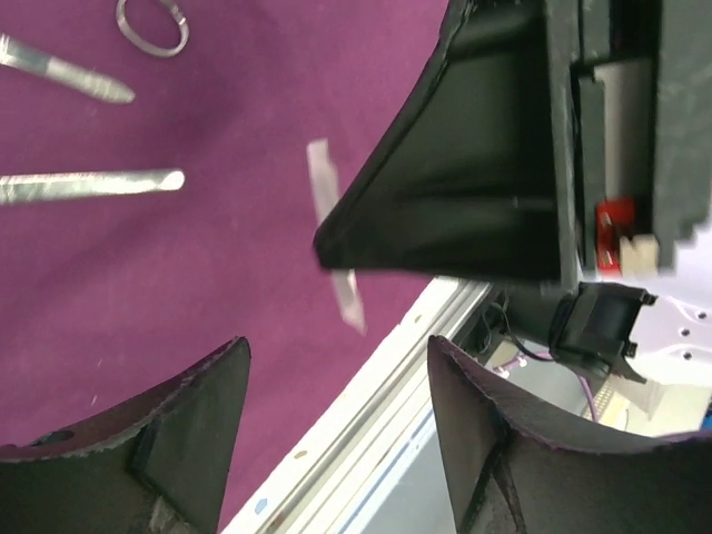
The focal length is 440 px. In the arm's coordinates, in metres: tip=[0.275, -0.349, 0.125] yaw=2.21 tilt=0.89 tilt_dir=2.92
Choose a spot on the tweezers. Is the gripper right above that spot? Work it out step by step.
Tweezers: pixel (40, 67)
Spot straight below the gripper: (199, 268)
Error right in the picture ≈ -0.053 m
Error up in the picture ≈ 0.090 m
Picture right, in the arm's axes = (cos(yaw), sin(yaw)) = (cos(2.21), sin(2.21)) = (-0.597, 0.803)
Picture up, in the arm's axes = (-sin(yaw), cos(yaw)) = (-0.803, -0.597)
Move = error right · picture right + error up · picture up = -0.053 · (-0.597, 0.803) + 0.090 · (-0.803, -0.597) = (-0.041, -0.096) m
Goal = tip + move = (0.275, -0.349) + (-0.041, -0.096) = (0.234, -0.445) m
Distance to move = √((-0.041)² + (-0.096)²) = 0.104 m
Lined up (within 0.02 m)? 0.104 ≥ 0.02, so no
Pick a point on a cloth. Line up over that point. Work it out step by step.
Cloth: pixel (125, 288)
Spot straight below the gripper: (199, 268)
Error right in the picture ≈ -0.036 m
Error up in the picture ≈ -0.002 m
Picture right, in the arm's axes = (cos(yaw), sin(yaw)) = (cos(2.21), sin(2.21)) = (-0.597, 0.803)
Picture up, in the arm's axes = (-sin(yaw), cos(yaw)) = (-0.803, -0.597)
Move = error right · picture right + error up · picture up = -0.036 · (-0.597, 0.803) + (-0.002) · (-0.803, -0.597) = (0.023, -0.028) m
Goal = tip + move = (0.275, -0.349) + (0.023, -0.028) = (0.298, -0.377) m
Distance to move = √(0.023² + (-0.028)²) = 0.036 m
Already lined up (within 0.02 m)? 0.036 ≥ 0.02, so no
